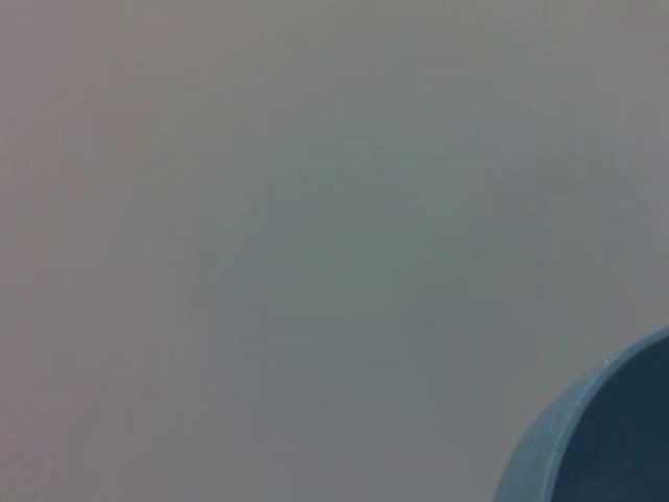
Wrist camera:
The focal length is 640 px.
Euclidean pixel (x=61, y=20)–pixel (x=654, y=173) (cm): 33.6
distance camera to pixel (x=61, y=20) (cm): 34.9
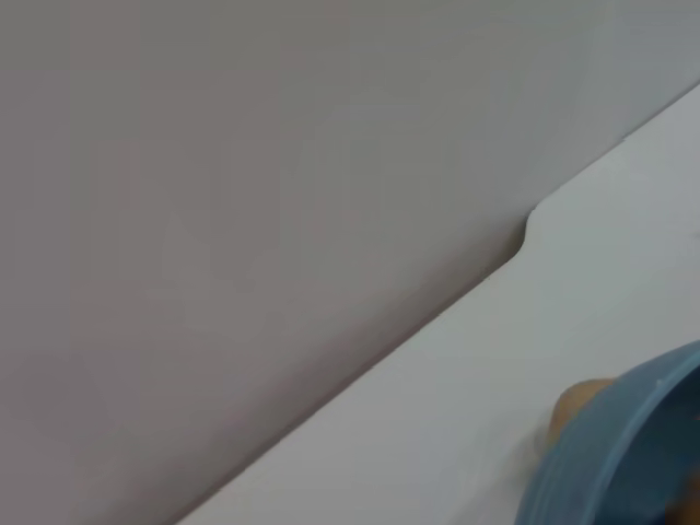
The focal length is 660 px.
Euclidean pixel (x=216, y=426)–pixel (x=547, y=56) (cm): 28.3
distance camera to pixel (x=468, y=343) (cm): 38.6
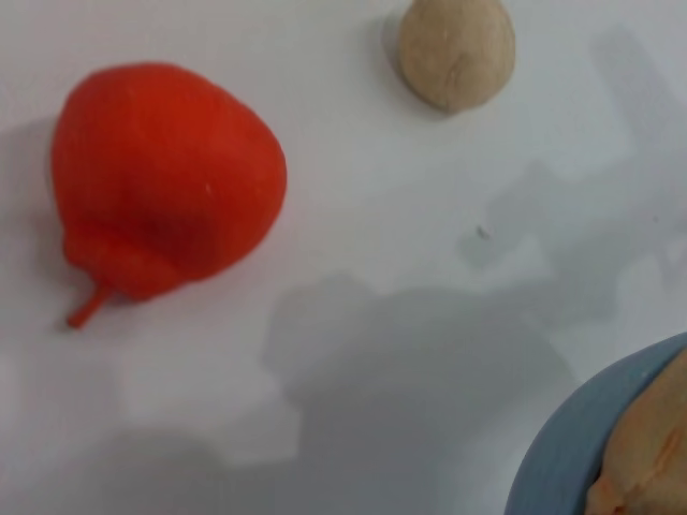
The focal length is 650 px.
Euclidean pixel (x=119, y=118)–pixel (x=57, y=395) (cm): 9.9
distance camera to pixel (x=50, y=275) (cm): 24.5
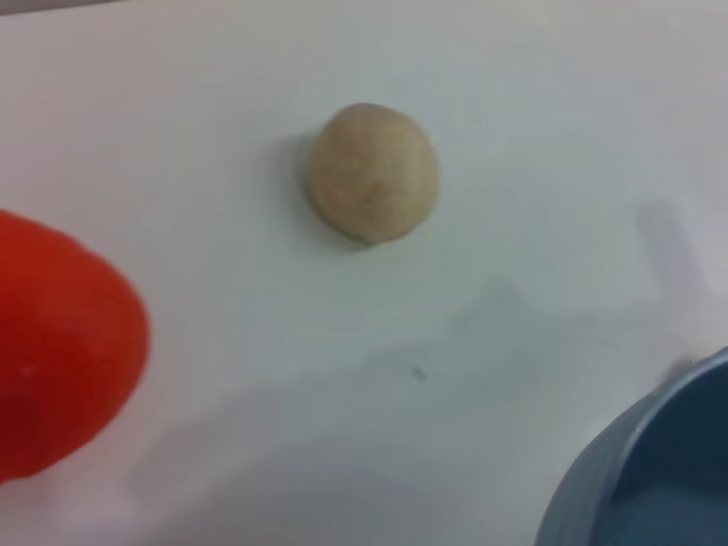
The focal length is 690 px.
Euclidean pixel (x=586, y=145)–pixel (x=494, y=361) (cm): 17.9
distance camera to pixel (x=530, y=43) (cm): 45.3
